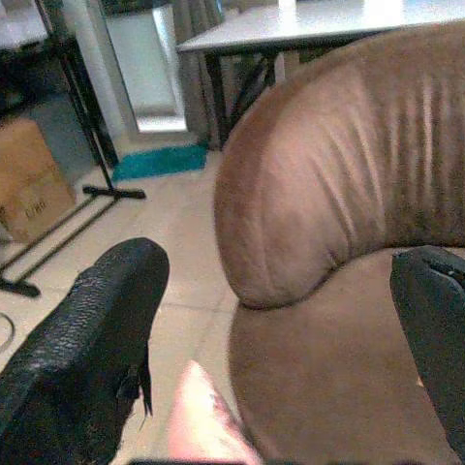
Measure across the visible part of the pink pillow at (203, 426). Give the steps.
Physical size ≈ 10.9 cm
Opposite edges: (169, 448), (229, 410)
Size in pixels = √((229 − 169)² + (448 − 410)²) = 71 px
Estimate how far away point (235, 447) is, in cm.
52.6
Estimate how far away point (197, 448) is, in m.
0.543
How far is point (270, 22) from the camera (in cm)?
103.2
